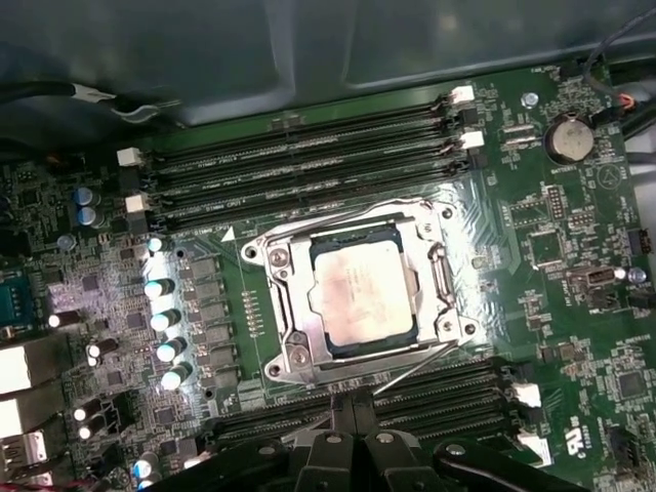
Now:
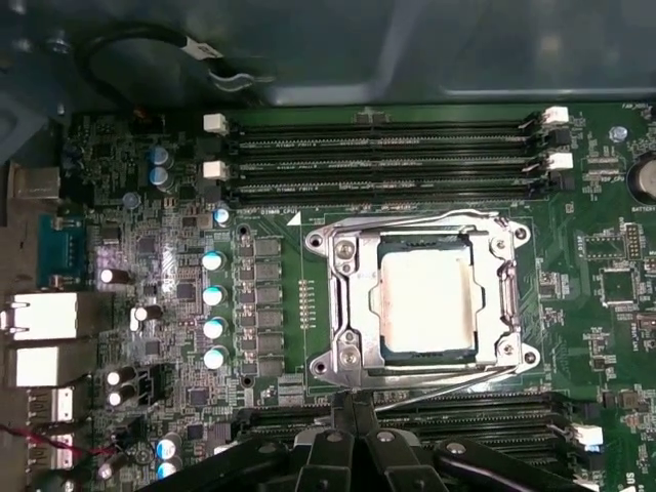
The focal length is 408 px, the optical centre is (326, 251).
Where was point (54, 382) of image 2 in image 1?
[20, 431]
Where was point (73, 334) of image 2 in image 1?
[27, 385]
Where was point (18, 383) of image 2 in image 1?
out of view
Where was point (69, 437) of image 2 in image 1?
[47, 475]
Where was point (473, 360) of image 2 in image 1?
[415, 341]
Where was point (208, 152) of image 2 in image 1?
[129, 186]
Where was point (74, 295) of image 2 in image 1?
[21, 349]
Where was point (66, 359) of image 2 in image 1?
[28, 407]
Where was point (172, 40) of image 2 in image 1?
[60, 92]
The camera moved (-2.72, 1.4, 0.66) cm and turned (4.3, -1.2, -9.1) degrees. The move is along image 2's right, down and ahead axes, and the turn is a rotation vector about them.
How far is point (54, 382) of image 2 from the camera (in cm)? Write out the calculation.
Same point in image 1: (20, 431)
Lens distortion: small
With the camera's turn undone = (20, 431) rotated by (-4.3, 1.2, 9.1) degrees = (-4, 414)
Shift in x = -4 − 54 = -58 px
Pixels from centre = -4 − 326 = -330 px
Depth = (focal length × move right − pixels from centre × move ahead) ÷ shift = (408 × (-2.72) − (-330) × 0.66) ÷ (-58) = (-1109.76 − (-217.8)) ÷ (-58) = -891.96 ÷ (-58) = 15.4 cm
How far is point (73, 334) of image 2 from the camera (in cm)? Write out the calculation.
Same point in image 1: (27, 385)
Lens distortion: small
With the camera's turn undone = (27, 385) rotated by (-4.3, 1.2, 9.1) degrees = (13, 368)
Shift in x = 13 − 73 = -60 px
Pixels from centre = 13 − 326 = -313 px
Depth = (focal length × move right − pixels from centre × move ahead) ÷ shift = (408 × (-2.72) − (-313) × 0.66) ÷ (-60) = (-1109.76 − (-206.58)) ÷ (-60) = -903.18 ÷ (-60) = 15.1 cm
